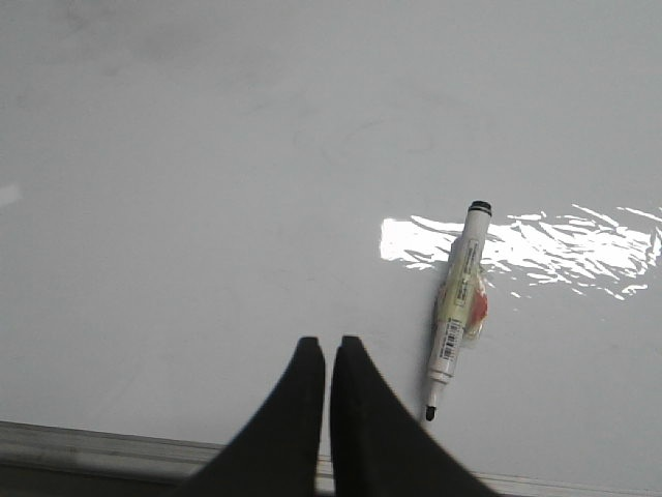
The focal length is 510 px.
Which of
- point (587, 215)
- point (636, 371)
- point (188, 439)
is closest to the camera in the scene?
point (188, 439)

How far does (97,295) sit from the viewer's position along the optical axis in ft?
1.088

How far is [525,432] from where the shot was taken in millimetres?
299

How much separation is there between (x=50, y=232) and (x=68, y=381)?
0.104 metres

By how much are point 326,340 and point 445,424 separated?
3.35 inches

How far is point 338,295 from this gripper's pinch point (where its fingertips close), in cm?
21.8

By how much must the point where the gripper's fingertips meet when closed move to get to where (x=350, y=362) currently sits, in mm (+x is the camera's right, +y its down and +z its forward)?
(4, -7, -19)

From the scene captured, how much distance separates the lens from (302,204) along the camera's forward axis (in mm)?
363

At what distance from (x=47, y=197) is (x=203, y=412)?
0.190m

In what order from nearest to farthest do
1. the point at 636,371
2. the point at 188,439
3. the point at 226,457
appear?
the point at 226,457, the point at 188,439, the point at 636,371

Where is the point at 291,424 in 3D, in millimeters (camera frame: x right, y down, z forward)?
(-6, 30, 78)

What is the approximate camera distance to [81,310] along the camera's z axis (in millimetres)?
328

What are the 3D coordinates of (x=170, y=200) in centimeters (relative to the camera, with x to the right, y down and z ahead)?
(-11.5, -1.9, 36.3)

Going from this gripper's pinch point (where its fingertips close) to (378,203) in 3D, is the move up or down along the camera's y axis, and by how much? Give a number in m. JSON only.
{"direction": "up", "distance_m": 0.050}

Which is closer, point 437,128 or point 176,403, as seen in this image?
point 176,403

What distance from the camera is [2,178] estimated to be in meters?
0.369

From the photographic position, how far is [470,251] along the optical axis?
0.319 meters

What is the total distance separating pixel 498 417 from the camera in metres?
0.302

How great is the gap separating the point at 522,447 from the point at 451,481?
0.874ft

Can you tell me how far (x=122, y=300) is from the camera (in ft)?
1.084

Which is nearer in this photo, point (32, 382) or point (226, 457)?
point (226, 457)

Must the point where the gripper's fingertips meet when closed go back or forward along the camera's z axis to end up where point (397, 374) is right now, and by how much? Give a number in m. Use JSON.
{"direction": "forward", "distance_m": 0.196}

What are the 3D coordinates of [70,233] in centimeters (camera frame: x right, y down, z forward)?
(-17.8, 0.4, 35.1)

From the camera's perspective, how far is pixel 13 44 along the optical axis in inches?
16.64

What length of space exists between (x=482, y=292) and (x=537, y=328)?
4.4cm

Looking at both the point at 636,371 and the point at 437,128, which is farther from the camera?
the point at 437,128

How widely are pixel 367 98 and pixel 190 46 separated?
153 mm
